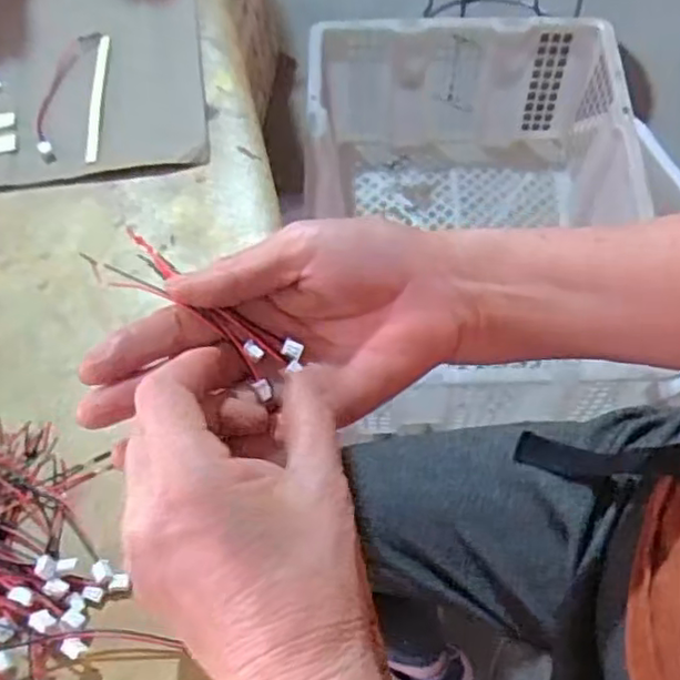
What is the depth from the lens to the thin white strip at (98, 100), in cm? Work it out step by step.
Edges: (105, 34), (90, 165)
Actual span across the view ≈ 7.6 cm
Span in the image = √((105 − 90)² + (165 − 34)²) = 132 px
Focal length ≈ 700 px
Depth = focal length × actual span ÷ span in the image = 700 × 7.6 ÷ 132 = 40.3 cm
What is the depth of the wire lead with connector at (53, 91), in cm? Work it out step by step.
Edges: (103, 33), (42, 159)
Actual span across the view ≈ 8.1 cm
Span in the image = √((103 − 42)² + (159 − 33)²) = 140 px
Depth = focal length × actual span ÷ span in the image = 700 × 8.1 ÷ 140 = 40.5 cm
